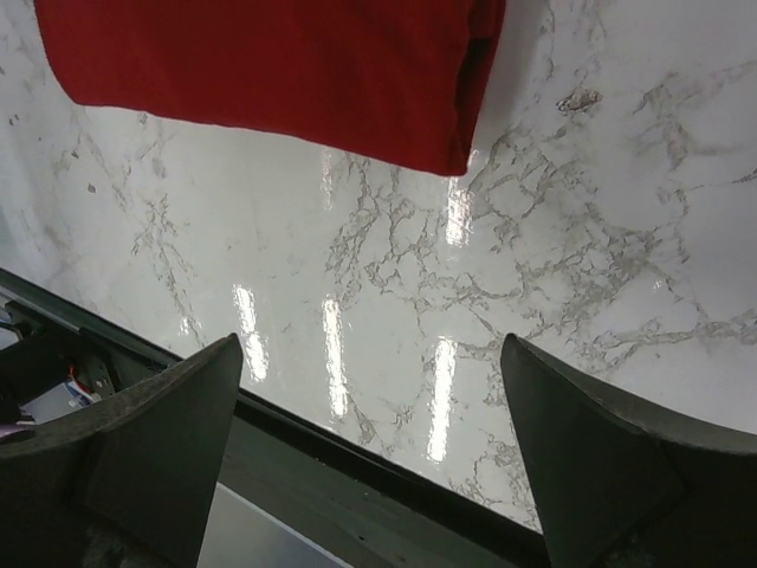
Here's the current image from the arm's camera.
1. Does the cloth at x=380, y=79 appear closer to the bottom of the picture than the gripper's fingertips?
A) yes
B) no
B
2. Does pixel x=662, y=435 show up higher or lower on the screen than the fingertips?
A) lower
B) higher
A
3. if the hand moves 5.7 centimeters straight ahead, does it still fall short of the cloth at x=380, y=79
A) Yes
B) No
A
